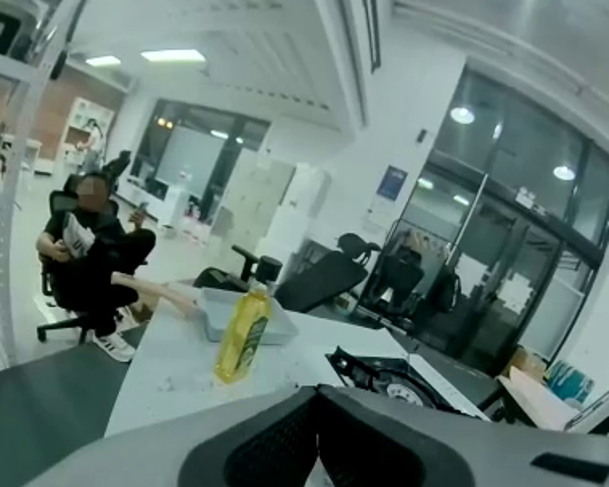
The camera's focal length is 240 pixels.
Input: Tell me if the stove at (389,375) is farther away than the seated person at (94,259).
Output: no
Input: Estimate how far the stove at (389,375) lies from the seated person at (94,259) in the physical scene. A rough figure will do.
Output: approx. 130 cm
Input: Find the distance between the spot at (147,349) and the camera. A rough figure will do.
Output: approx. 32 cm
